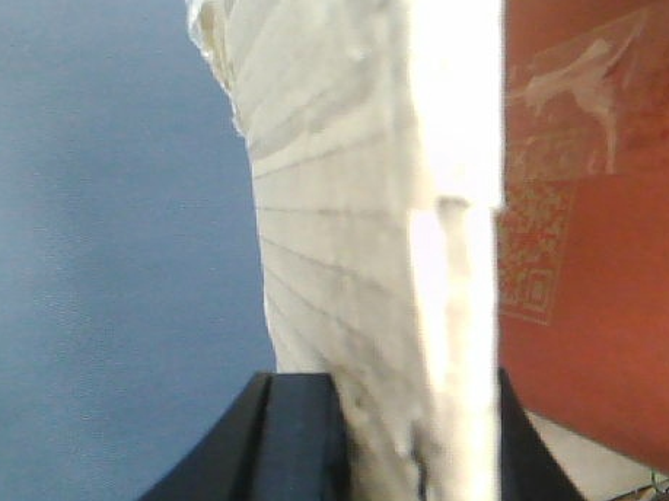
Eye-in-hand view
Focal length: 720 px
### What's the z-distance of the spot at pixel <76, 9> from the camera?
0.477 meters, roughly.

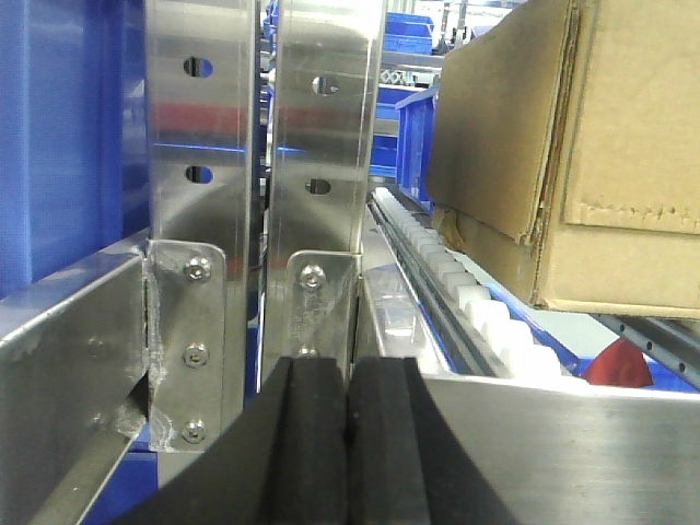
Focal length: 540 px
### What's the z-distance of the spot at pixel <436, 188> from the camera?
0.580 meters, roughly.

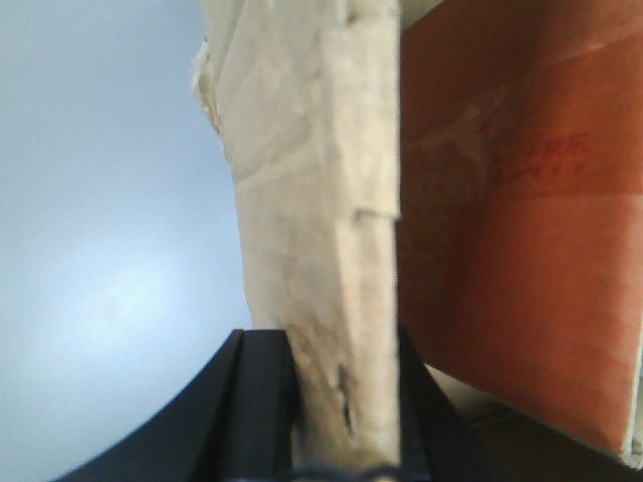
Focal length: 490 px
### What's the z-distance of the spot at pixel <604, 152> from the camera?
0.116 meters, roughly.

